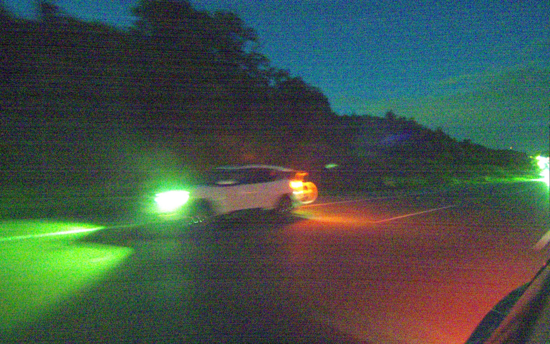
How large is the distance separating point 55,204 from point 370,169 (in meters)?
25.1

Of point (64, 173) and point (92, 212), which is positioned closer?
point (92, 212)

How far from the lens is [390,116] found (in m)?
64.9

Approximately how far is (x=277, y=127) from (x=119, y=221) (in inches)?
995

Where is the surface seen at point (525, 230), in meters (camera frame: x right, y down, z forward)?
(6.48, 1.50, 7.26)

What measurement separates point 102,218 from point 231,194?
14.3 ft

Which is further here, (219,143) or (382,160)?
(382,160)

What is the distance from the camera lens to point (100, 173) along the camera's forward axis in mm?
13194

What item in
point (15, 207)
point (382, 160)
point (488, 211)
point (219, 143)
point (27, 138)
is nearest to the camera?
point (15, 207)

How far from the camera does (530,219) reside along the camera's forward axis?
345 inches

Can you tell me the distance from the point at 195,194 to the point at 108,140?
1141 cm

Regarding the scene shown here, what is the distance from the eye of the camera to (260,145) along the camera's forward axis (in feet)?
78.4

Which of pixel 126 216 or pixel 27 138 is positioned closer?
pixel 126 216

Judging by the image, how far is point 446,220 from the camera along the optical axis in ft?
27.6

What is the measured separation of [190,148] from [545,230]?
16.8 metres

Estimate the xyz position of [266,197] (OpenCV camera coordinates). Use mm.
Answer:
(-124, 762, 7966)

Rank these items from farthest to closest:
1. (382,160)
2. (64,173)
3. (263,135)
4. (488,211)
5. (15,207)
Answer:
(382,160) → (263,135) → (64,173) → (488,211) → (15,207)

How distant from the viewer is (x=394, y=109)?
213 feet

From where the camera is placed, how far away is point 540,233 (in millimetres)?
6803

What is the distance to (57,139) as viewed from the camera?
555 inches

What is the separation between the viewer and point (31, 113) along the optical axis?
617 inches

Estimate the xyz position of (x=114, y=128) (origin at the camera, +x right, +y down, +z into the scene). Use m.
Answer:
(-9.48, -2.31, 17.18)

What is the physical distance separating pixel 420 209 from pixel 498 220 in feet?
8.01
